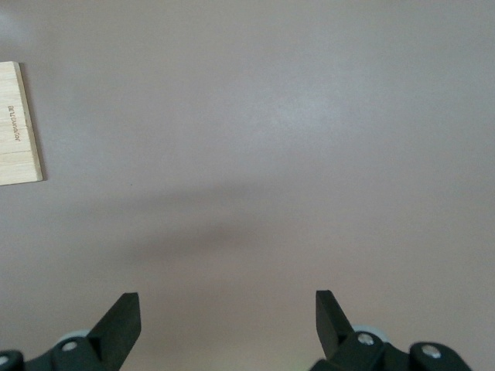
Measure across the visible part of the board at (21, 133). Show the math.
True size ≈ 21.5 cm
Edges: (21, 76), (21, 182)
Size in pixels = 182 − 76 = 106 px
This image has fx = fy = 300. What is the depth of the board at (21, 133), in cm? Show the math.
Depth = focal length × true size / size in pixels = 300 × 21.5 / 106 = 60.8 cm
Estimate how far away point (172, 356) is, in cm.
67.7
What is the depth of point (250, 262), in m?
0.64
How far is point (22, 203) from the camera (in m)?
0.64
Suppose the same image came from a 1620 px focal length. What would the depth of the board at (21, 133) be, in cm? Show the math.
Depth = focal length × true size / size in pixels = 1620 × 21.5 / 106 = 328.6 cm
